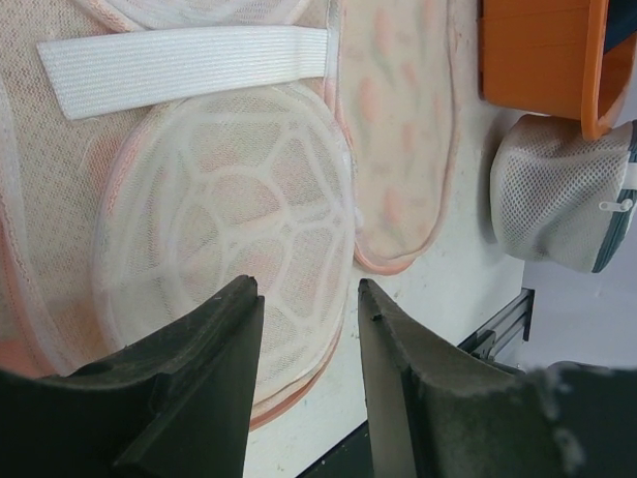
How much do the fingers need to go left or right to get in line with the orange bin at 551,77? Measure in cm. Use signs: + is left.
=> -19.7
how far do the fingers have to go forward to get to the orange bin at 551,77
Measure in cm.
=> 26.3
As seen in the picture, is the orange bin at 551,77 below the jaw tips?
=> no
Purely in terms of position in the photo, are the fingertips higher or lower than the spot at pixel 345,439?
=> higher
